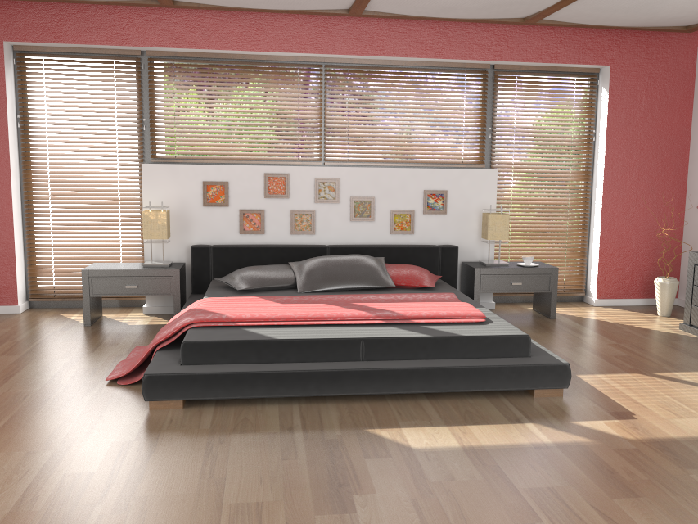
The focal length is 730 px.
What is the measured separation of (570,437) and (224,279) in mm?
2914

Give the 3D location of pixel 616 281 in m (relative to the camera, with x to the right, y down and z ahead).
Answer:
(2.41, 0.17, 6.46)

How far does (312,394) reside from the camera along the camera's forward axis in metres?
3.64

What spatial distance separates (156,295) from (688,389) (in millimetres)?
3682

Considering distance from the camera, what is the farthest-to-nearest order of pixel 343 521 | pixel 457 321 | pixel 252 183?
pixel 252 183 → pixel 457 321 → pixel 343 521

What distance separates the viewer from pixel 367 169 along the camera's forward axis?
5.98m

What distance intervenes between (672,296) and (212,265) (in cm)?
378

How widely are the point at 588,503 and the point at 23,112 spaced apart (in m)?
5.23

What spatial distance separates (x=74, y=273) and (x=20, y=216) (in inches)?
24.3

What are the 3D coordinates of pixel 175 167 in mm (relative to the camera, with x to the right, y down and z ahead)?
(-1369, -745, 5807)

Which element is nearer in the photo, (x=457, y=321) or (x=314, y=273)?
(x=457, y=321)

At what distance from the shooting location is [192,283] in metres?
5.75

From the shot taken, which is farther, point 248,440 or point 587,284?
point 587,284

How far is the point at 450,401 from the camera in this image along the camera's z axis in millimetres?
3724

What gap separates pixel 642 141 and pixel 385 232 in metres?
2.44

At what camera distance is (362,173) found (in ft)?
19.6

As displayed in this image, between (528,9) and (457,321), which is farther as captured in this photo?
(528,9)

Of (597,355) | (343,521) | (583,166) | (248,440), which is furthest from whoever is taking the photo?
(583,166)

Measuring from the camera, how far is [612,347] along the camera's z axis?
4.91 metres

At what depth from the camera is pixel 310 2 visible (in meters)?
5.15

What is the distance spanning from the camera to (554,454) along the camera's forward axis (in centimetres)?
302

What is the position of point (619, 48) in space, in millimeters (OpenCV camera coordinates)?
(2327, -1830, 6192)

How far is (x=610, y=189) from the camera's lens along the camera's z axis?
6.34 m
